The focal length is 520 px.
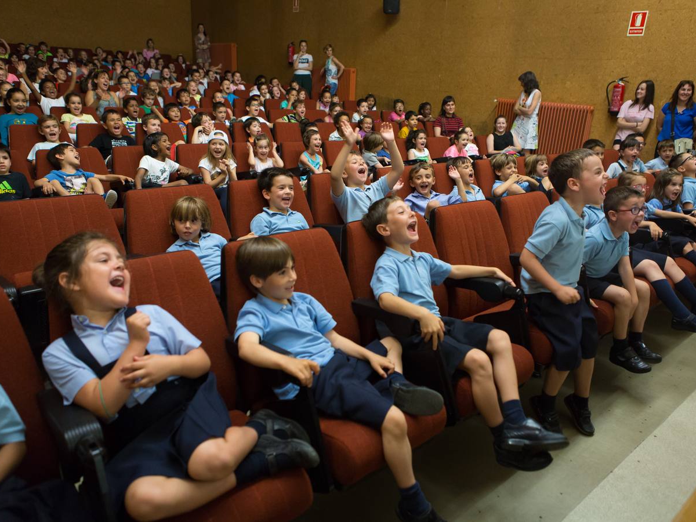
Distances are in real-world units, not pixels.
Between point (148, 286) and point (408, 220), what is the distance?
31.7 inches

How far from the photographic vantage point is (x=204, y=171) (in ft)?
10.7

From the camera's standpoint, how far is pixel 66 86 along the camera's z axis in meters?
6.34

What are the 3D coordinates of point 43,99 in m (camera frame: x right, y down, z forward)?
(-3.08, -1.64, 5.29)

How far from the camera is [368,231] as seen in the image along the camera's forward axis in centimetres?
176

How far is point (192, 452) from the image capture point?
1028 millimetres

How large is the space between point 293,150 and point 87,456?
3.16m

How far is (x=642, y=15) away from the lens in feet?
18.2

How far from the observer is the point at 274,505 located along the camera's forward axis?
103 centimetres

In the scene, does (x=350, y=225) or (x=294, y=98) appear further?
(x=294, y=98)

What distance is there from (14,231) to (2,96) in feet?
12.9

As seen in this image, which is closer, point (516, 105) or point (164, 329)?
point (164, 329)

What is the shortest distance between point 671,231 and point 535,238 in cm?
163

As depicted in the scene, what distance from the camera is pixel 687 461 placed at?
172 cm

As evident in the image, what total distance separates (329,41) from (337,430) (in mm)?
8945

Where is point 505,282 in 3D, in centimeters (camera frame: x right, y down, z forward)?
(53, 7, 172)

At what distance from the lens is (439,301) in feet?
6.09

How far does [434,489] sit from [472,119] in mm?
6427

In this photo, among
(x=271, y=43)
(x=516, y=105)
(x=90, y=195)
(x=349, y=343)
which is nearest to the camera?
(x=349, y=343)

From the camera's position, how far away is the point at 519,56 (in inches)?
261

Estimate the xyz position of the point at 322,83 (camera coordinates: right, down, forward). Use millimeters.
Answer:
(-440, -3043, 8854)

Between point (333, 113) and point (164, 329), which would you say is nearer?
point (164, 329)

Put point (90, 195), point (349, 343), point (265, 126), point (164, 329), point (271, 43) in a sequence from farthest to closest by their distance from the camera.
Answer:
point (271, 43) > point (265, 126) > point (90, 195) > point (349, 343) > point (164, 329)
